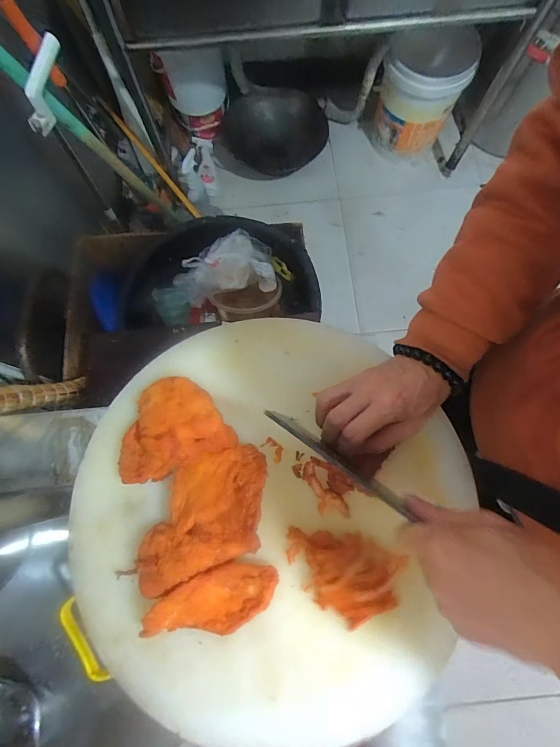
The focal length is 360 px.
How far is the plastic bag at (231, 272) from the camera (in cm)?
78.1
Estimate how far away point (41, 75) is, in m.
0.62
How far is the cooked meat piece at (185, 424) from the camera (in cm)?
37.6
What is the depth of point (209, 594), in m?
0.32
